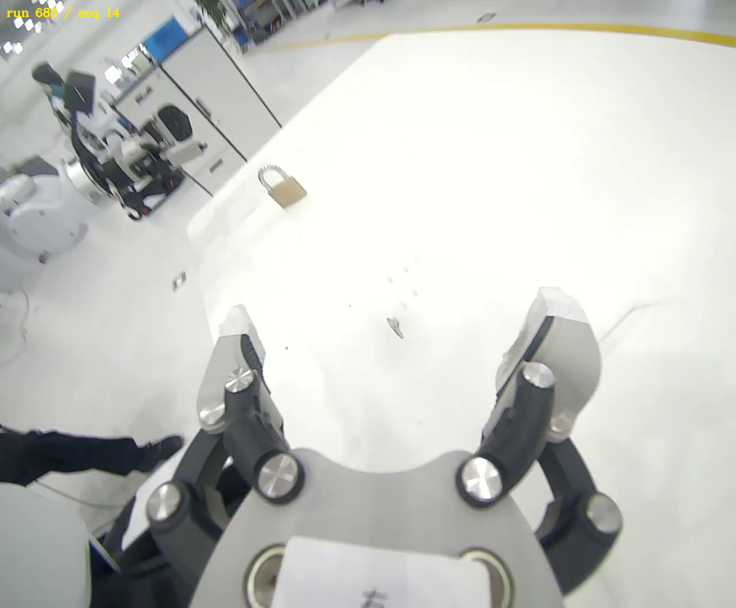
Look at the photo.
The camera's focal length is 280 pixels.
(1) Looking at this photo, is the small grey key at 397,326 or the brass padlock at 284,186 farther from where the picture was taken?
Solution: I think the brass padlock.
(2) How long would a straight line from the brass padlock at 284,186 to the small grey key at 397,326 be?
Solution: 28.1 cm or so.
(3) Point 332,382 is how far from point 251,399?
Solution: Straight line: 16.0 cm.
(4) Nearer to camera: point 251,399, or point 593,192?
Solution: The closer one is point 251,399.
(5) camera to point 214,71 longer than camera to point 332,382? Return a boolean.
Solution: True
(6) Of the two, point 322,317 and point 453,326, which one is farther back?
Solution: The farther one is point 322,317.
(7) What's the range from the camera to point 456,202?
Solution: Approximately 26.1 cm.
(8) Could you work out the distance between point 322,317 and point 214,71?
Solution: The distance is about 250.8 cm.
